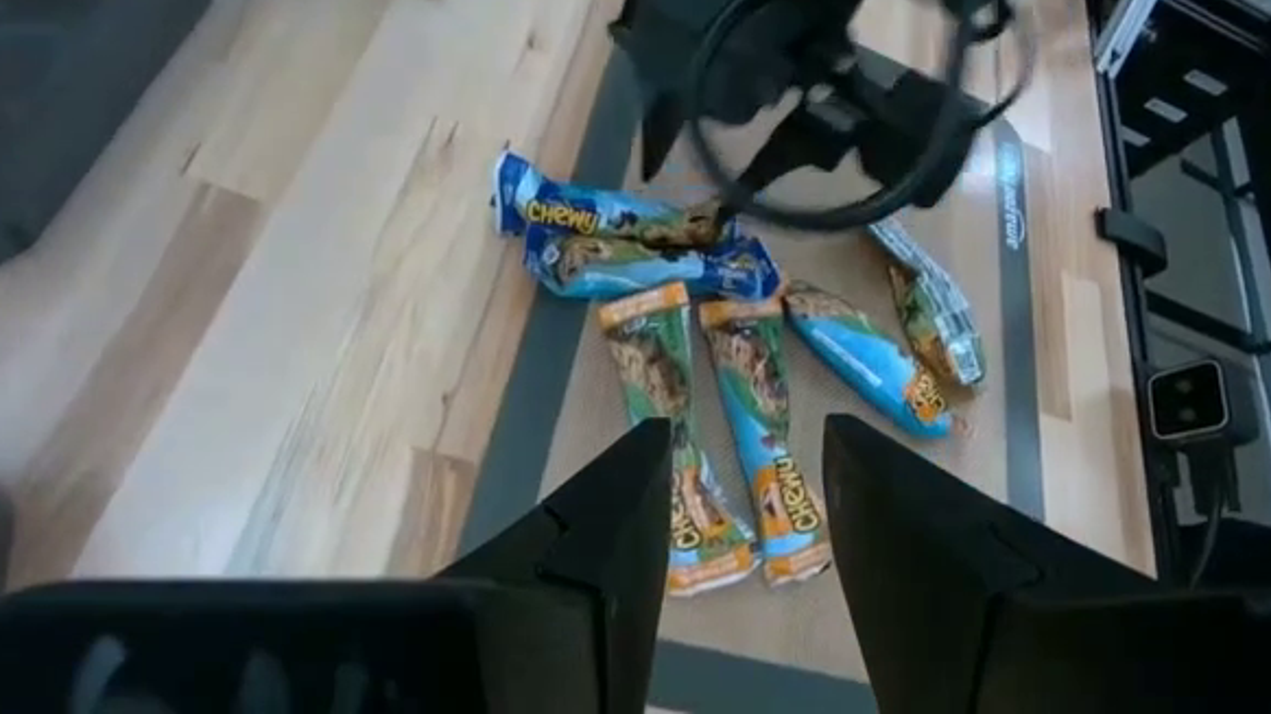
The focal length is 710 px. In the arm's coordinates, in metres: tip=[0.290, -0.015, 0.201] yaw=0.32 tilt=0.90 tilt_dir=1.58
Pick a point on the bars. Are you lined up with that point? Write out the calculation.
Bars: pixel (787, 501)
Going straight down, the gripper lands at: (528, 607)
Offset right in the picture ≈ 0.105 m
Offset up in the picture ≈ 0.045 m
Picture right, in the arm's axes = (cos(yaw), sin(yaw)) = (cos(0.32), sin(0.32)) = (0.949, 0.315)
Picture up, in the arm's axes = (-sin(yaw), cos(yaw)) = (-0.315, 0.949)
Move = offset right * picture right + offset up * picture up = 0.105 * (0.949, 0.315) + 0.045 * (-0.315, 0.949) = (0.085, 0.076) m
New position = tip + move = (0.290, -0.015) + (0.085, 0.076) = (0.375, 0.061) m
Distance to move = sqrt(0.085^2 + 0.076^2) = 0.114 m
Lined up (within 0.02 m)? 0.114 >= 0.02, so no
